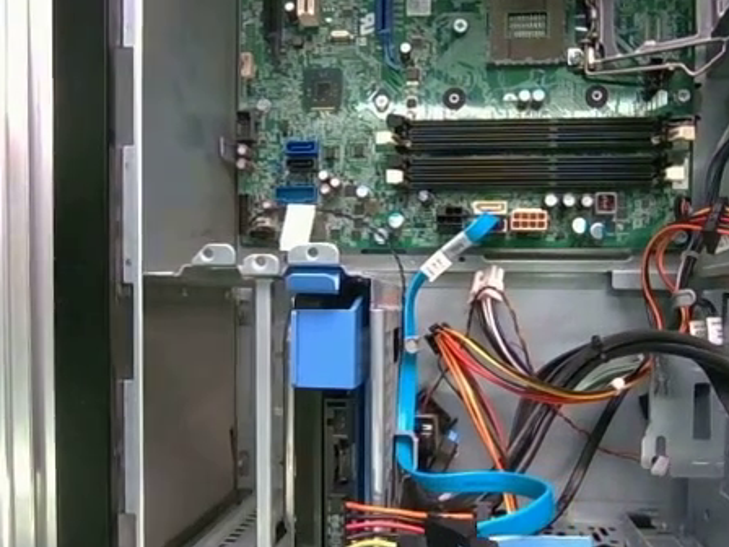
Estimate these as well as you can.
Quick check: how far is pixel 238,144 from the motherboard at 529,101? Tell me briefly. Somewhere around 157 millimetres.
Can you estimate how far the disk at 329,459 is from pixel 264,39? Tell me briefly. Around 245 millimetres.
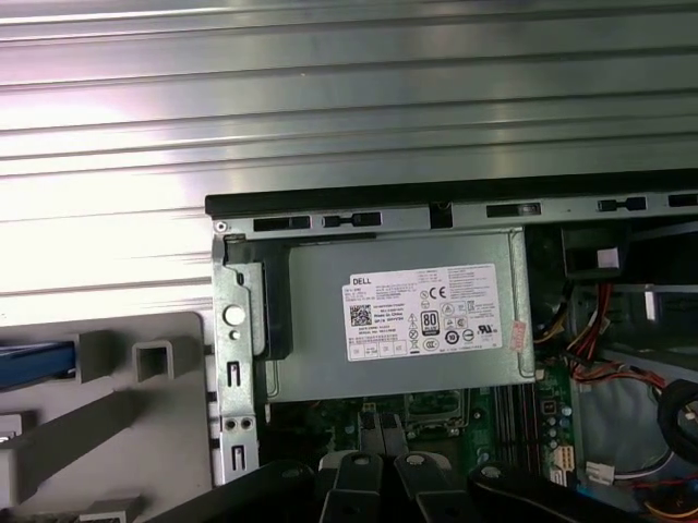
Quick check: how far is the disk at 29,364 from the grey fixture at 165,436? Tell me briefly. Somewhere around 124 millimetres.
Can you estimate how far pixel 59,28 is from pixel 598,327? Tell me briefly. Around 512 millimetres.
